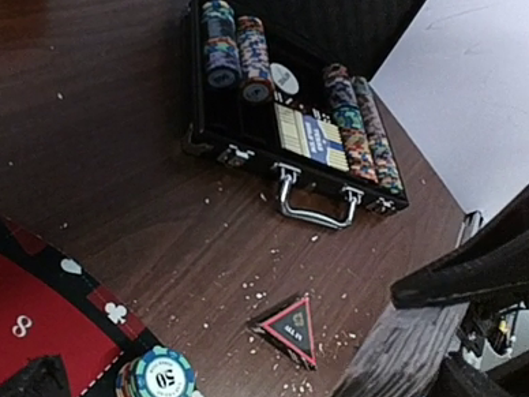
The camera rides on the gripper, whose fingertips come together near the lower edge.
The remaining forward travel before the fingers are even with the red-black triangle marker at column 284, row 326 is 197 mm.
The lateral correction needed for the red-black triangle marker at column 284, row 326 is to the right.
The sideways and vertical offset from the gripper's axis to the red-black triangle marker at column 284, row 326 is 27 mm to the right and 188 mm down.
